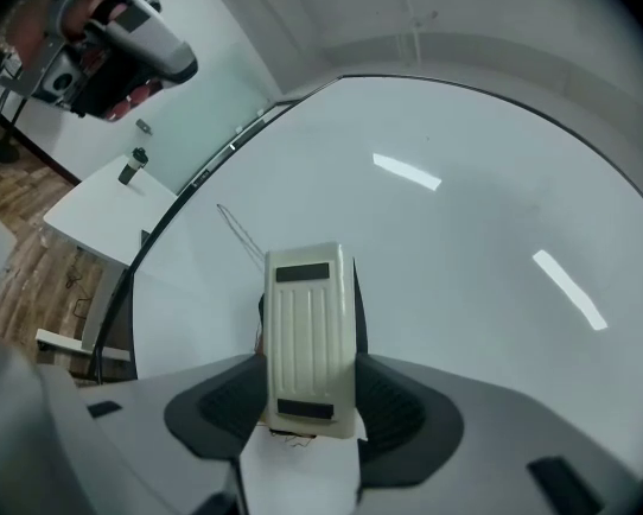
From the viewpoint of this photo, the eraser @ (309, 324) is 9.0 cm away.
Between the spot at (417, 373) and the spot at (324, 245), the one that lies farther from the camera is the spot at (324, 245).
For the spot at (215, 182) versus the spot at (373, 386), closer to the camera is the spot at (373, 386).
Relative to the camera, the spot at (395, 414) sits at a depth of 5.1 cm.
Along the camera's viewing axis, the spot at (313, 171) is 24.3 cm out.
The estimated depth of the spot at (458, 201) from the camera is 15.1 cm.
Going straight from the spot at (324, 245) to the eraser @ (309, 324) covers 4.4 cm.
